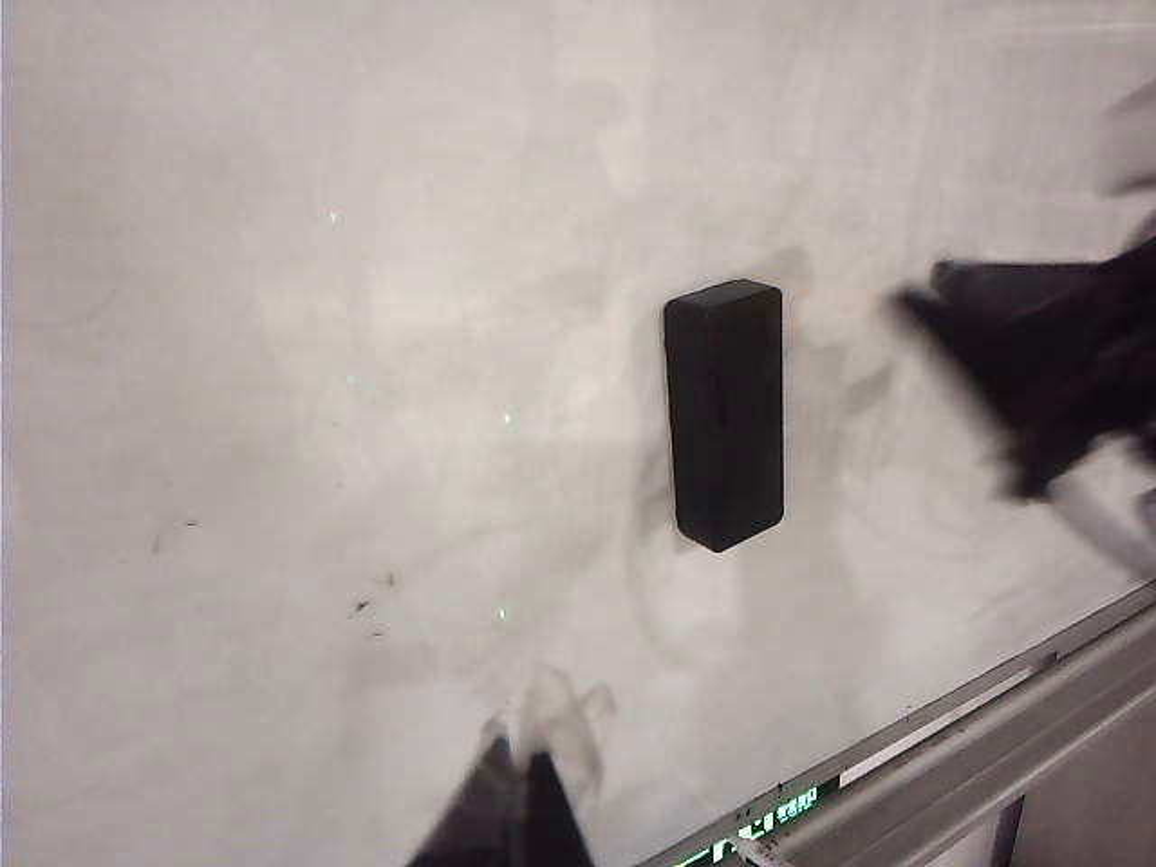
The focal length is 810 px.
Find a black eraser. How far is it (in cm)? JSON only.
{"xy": [719, 329], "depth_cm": 35.2}
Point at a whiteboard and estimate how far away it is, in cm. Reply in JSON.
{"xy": [347, 257], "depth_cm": 28.4}
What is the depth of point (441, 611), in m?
0.352
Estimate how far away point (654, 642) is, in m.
0.433
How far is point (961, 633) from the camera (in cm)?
62.2
